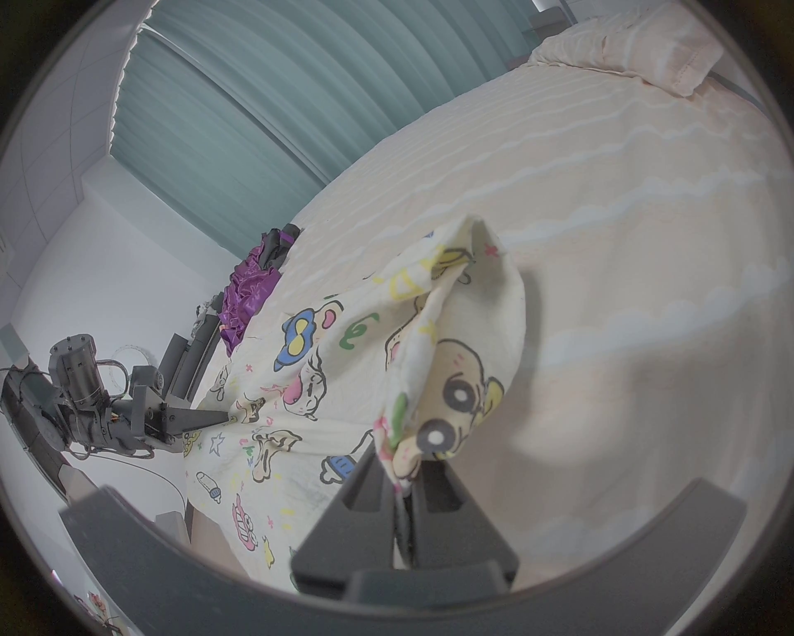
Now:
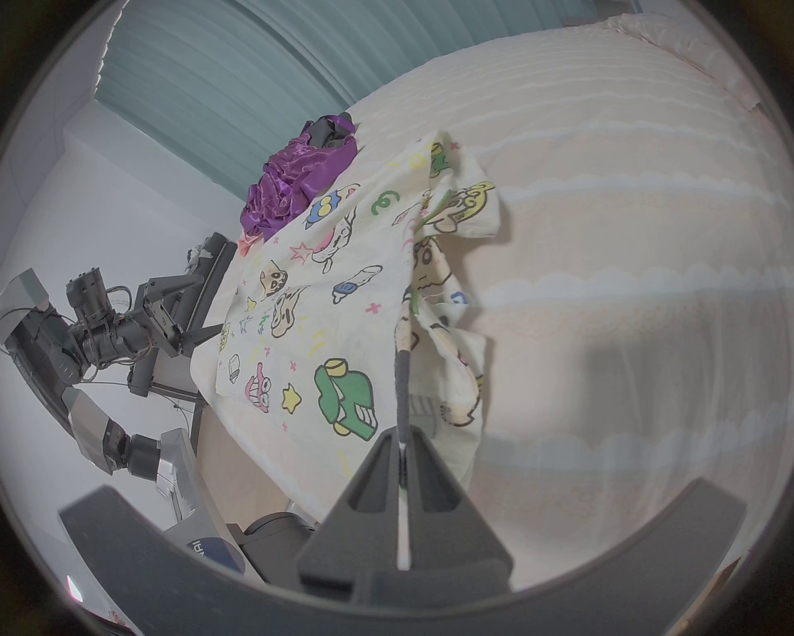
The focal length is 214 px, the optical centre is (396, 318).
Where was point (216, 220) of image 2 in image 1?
[221, 281]
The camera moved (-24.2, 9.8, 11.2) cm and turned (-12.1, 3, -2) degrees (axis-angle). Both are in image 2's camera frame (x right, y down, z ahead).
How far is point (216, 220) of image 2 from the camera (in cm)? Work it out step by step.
Same point in image 1: (221, 281)
Lens distortion: too large to triangulate
Depth ≈ 158.4 cm
